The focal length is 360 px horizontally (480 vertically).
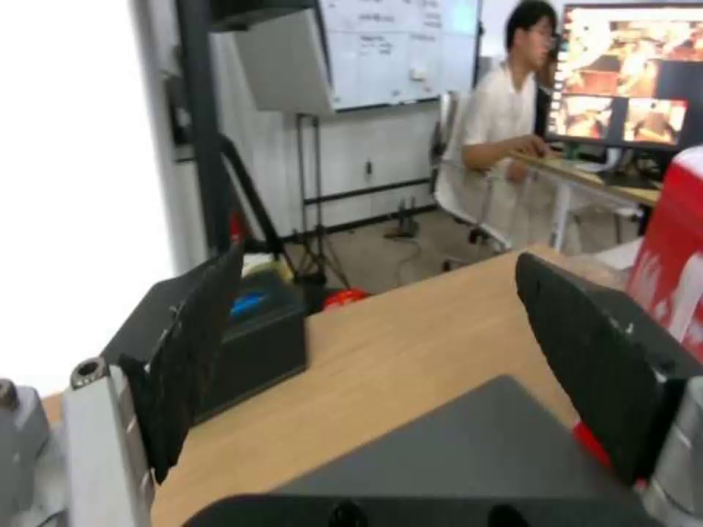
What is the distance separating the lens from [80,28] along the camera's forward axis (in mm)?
475

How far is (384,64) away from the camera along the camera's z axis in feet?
9.254

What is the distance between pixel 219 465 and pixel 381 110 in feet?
9.917

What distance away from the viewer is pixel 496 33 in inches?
129.68

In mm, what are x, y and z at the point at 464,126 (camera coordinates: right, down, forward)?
(678, -620, 2112)

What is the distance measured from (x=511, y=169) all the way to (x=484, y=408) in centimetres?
165.3

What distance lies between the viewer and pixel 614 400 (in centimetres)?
8.8

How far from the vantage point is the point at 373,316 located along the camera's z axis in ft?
2.183

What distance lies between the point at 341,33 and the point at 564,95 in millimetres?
1689

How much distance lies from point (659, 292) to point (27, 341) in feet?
2.813

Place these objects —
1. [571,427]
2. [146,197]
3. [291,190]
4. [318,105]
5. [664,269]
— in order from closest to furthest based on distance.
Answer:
[664,269] < [571,427] < [146,197] < [318,105] < [291,190]

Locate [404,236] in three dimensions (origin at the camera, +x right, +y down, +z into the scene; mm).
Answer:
(471, -197, 3103)

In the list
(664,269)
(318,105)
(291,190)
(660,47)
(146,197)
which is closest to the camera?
(664,269)

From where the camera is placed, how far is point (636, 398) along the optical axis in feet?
0.268

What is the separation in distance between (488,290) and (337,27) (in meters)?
2.329

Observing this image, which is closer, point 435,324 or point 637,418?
point 637,418

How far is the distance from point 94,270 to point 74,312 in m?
0.064

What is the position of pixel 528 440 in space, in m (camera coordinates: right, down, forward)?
(0.227, 0.167, 0.453)

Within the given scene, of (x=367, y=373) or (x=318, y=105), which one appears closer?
(x=367, y=373)

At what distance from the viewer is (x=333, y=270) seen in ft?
8.646

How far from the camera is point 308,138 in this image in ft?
9.626

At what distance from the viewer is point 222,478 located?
1.388 ft

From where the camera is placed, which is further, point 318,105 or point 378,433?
point 318,105
